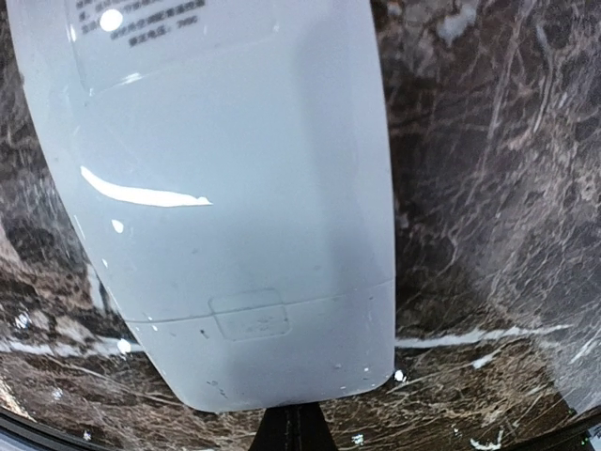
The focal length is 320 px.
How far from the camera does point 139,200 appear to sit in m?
0.043

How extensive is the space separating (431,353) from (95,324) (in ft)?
0.341

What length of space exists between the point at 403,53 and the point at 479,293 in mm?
68

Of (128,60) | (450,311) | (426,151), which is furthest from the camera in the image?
(450,311)

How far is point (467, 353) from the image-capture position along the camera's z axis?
9.3cm

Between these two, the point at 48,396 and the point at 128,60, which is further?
the point at 48,396

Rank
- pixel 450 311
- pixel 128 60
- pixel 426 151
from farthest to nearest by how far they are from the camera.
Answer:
1. pixel 450 311
2. pixel 426 151
3. pixel 128 60

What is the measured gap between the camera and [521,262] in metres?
0.077

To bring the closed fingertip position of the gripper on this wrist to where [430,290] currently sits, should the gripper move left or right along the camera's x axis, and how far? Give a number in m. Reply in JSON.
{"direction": "right", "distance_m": 0.036}

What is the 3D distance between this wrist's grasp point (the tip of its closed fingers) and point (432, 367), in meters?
0.047

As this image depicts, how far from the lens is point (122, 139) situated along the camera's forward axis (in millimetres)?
39

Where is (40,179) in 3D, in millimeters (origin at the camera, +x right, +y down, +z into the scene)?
(-59, -11, 59)

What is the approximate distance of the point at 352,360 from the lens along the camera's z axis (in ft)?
0.219

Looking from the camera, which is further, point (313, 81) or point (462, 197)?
point (462, 197)

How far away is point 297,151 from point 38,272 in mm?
81

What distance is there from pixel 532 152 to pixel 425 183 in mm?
31

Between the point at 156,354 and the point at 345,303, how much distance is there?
41mm

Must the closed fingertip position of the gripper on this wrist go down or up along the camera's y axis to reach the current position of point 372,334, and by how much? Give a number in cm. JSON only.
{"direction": "up", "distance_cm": 3.0}

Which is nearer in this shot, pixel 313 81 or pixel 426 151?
pixel 313 81

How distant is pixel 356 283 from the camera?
54mm

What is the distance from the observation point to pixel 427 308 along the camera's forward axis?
81mm

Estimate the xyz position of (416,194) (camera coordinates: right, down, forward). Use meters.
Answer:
(0.027, -0.007, 0.066)

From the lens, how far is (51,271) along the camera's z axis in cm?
7.1

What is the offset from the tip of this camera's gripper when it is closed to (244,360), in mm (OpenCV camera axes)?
(-10, -24, -30)

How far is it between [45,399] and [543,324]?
0.212 metres

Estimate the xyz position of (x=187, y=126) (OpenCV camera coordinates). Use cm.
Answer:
(-1.3, -1.3, 3.9)

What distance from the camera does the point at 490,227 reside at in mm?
71
